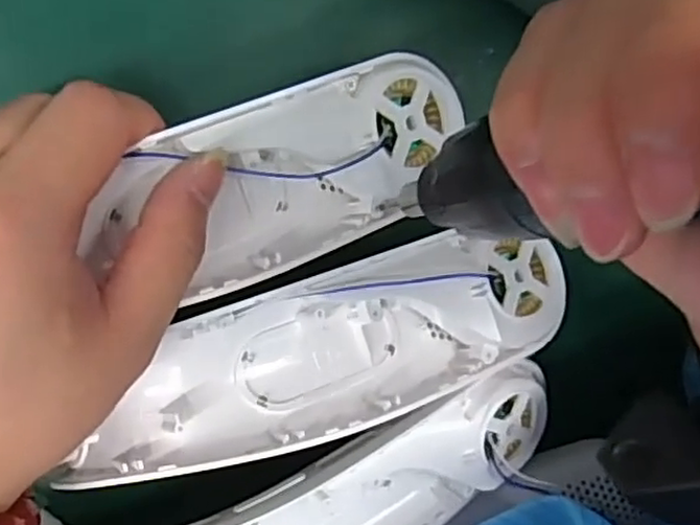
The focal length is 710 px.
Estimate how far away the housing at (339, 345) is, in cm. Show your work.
Edge pixels: (48, 478), (565, 300)
Real span ≈ 18.3 cm
Apparent span = √((565 − 48)² + (478 − 300)²) = 547 px
Depth = focal length × real span ÷ apparent span = 710 × 18.3 ÷ 547 = 23.8 cm
